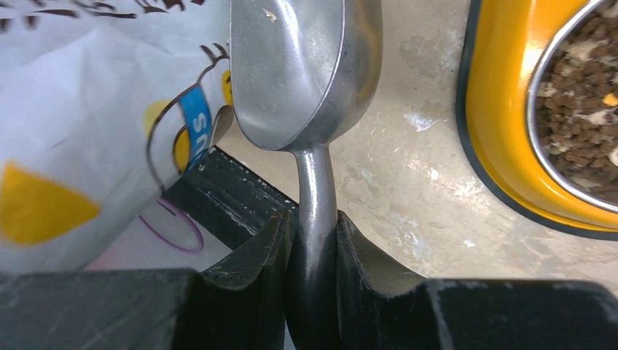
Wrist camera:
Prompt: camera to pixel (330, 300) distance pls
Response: 4.2 in.

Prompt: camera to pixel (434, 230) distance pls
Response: 11.4 in.

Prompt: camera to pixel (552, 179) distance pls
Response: 7.8 in.

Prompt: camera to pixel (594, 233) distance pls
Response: 9.2 in.

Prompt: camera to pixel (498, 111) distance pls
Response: 8.1 in.

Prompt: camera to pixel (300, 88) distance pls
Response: 4.5 in.

